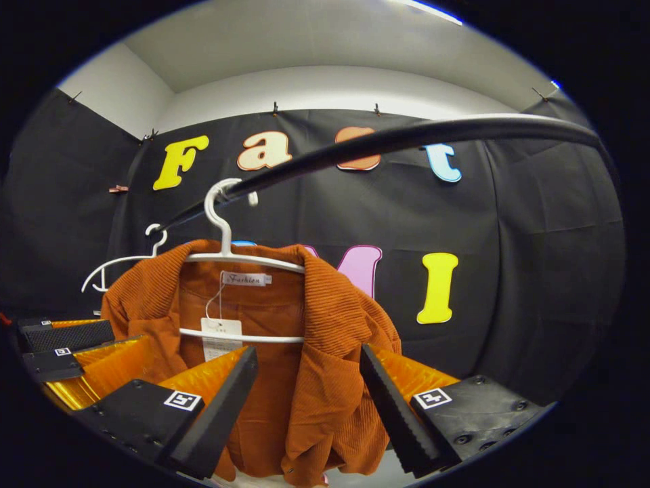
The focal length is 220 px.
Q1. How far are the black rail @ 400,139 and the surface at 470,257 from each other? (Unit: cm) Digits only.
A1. 83.4

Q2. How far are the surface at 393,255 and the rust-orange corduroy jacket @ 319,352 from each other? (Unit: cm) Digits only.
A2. 59.7

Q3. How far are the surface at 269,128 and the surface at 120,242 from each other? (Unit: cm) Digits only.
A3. 93.0

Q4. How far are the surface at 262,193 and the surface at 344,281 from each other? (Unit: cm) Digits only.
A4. 64.9

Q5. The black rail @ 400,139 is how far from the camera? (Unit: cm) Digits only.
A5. 10.9

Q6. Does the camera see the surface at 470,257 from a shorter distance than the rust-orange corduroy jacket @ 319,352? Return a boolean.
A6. false

